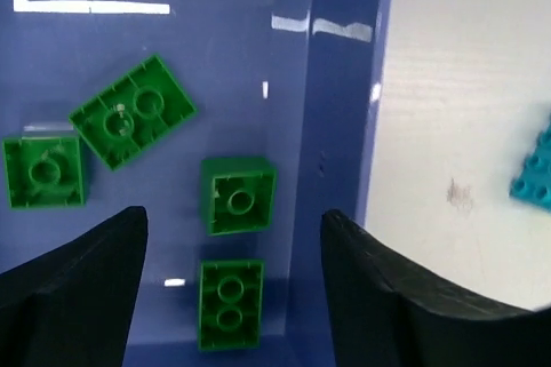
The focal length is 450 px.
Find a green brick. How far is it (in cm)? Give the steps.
Pixel: (145, 103)
Edges: (89, 145), (176, 82)
Apparent size = sqrt((176 - 89)^2 + (145 - 82)^2) = 107 px
Real size ≈ 4.6 cm
Distance = focal length * real size / apparent size = 450 * 4.6 / 107 = 19.3 cm
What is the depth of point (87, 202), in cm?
21.9
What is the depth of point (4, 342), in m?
0.065
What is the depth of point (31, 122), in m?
0.206
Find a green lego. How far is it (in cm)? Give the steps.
Pixel: (237, 193)
Edges: (238, 157), (238, 232)
Apparent size = 232 - 157 = 75 px
Real size ≈ 3.7 cm
Distance = focal length * real size / apparent size = 450 * 3.7 / 75 = 22.2 cm
